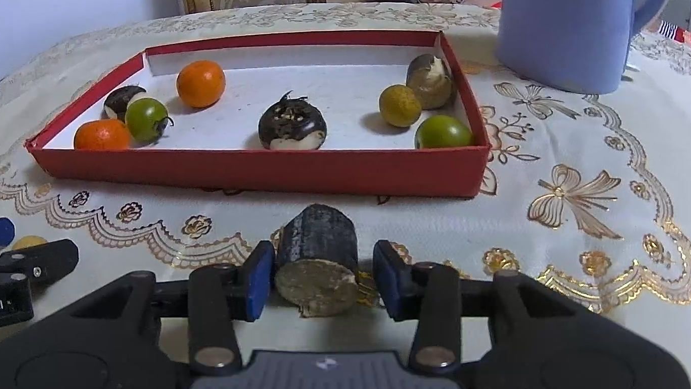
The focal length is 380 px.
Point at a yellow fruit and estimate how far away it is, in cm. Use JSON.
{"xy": [401, 110], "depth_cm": 24.0}
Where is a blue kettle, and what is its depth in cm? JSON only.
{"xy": [571, 18], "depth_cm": 26.5}
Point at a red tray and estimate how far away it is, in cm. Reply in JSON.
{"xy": [342, 71], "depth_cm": 33.5}
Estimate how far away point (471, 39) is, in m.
0.408
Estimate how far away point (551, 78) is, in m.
0.300
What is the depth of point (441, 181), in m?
0.190
